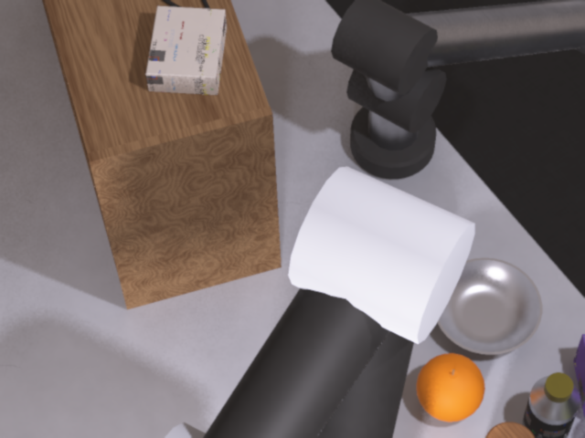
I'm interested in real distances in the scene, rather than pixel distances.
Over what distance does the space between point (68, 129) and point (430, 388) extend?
597 millimetres

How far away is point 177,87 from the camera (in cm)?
150.2

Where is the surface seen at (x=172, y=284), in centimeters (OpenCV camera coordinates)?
(-14.2, 7.7, 172.9)

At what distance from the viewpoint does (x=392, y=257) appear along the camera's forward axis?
1.13 meters

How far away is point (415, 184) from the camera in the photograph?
6.007 feet

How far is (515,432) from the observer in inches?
61.38

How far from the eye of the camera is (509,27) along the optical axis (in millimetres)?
1715

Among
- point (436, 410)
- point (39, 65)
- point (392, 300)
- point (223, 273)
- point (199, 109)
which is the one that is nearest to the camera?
point (392, 300)

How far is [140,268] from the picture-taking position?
167.7 cm

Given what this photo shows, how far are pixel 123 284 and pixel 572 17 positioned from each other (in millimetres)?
631

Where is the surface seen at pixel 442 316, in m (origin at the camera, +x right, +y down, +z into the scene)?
(0.176, 0.114, 1.717)

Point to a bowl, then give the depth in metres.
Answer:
(492,307), 1.736 metres

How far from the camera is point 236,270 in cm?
174.7

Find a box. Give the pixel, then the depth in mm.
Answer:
(186,50), 1500 mm

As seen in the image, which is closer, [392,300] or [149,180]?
[392,300]

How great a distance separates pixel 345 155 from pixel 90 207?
328mm

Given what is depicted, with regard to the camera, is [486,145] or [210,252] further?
[486,145]

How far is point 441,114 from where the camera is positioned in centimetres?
278.8

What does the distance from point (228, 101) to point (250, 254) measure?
0.27 meters
